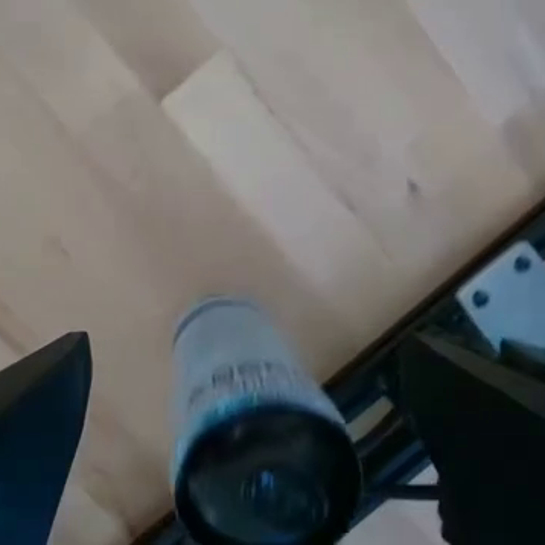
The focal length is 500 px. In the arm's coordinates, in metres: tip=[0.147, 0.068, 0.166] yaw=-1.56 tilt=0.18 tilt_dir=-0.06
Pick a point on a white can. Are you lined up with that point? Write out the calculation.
White can: at (247, 419)
Where the gripper would land: (228, 250)
Gap right in the image ≈ 0.000 m
Gap up in the image ≈ -0.028 m
Image right, in the arm's axes = (cos(yaw), sin(yaw)) = (cos(-1.56), sin(-1.56)) = (0.011, -1.000)
Image up, in the arm's axes = (-sin(yaw), cos(yaw)) = (1.000, 0.011)
Move = gap right · image right + gap up · image up = 0.000 · (0.011, -1.000) + (-0.028) · (1.000, 0.011) = (-0.028, 0.000) m
Goal = tip + move = (0.147, 0.068) + (-0.028, 0.000) = (0.119, 0.068) m
Distance to move = √((-0.028)² + 0.000²) = 0.028 m
Lined up (within 0.02 m)? 0.028 ≥ 0.02, so no
